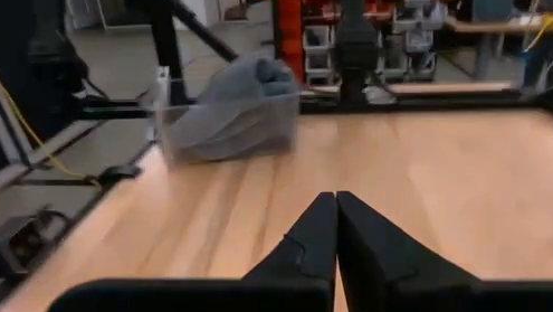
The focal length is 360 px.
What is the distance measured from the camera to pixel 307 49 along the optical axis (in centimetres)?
213.4

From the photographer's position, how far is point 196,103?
0.554 meters

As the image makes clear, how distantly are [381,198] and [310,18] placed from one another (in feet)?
6.673

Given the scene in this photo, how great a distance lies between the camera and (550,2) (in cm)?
196.7

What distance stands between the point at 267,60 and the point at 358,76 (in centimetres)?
23.2

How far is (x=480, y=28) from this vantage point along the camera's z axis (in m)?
1.873

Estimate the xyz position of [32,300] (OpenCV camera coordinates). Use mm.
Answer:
(-227, 134, 355)

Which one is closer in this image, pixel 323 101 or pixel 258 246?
pixel 258 246

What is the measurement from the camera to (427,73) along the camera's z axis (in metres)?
2.138

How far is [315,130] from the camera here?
2.185 ft

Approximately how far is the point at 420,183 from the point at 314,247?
446 mm

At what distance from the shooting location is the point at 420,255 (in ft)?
0.215

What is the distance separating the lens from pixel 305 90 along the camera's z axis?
841mm

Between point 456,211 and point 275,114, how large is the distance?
28.5cm

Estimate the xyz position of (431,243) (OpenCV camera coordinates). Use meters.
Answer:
(0.163, 0.091, 0.373)

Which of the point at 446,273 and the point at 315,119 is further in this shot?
the point at 315,119

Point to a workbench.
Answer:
[520, 22]

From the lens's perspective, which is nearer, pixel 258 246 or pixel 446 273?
pixel 446 273
